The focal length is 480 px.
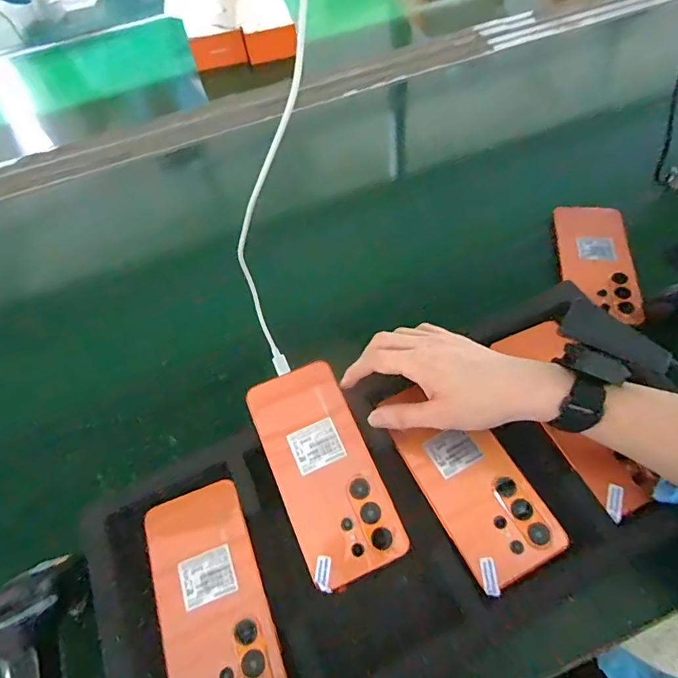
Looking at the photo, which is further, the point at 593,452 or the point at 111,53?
the point at 111,53

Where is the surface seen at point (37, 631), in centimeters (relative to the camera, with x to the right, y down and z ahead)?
(-21.9, 21.2, 34.8)

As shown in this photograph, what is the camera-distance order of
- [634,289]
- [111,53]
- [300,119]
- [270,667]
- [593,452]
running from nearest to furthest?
1. [270,667]
2. [593,452]
3. [634,289]
4. [111,53]
5. [300,119]

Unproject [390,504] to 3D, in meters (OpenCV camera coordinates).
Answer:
(0.040, 0.130, 0.376)

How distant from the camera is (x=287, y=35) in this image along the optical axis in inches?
35.52

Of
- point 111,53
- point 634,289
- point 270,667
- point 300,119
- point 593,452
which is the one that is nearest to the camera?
point 270,667

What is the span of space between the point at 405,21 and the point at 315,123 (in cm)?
46.0

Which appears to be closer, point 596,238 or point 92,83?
point 596,238

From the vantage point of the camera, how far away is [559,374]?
0.349 m

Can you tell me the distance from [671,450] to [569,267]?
27.1 cm

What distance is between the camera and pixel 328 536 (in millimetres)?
368

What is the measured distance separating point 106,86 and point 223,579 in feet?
4.515

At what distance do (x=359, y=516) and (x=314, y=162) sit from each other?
1444mm

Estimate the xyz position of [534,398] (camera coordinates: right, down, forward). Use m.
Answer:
(0.142, 0.043, 0.348)

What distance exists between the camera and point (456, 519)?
37.4 cm

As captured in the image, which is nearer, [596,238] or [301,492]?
[301,492]

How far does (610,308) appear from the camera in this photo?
507mm

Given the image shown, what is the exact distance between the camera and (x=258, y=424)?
0.402m

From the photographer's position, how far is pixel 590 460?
1.245 ft

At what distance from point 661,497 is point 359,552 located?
0.223m

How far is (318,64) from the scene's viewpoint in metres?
1.334

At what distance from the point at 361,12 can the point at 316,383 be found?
3.831ft

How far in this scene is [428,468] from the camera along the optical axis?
39.6 cm
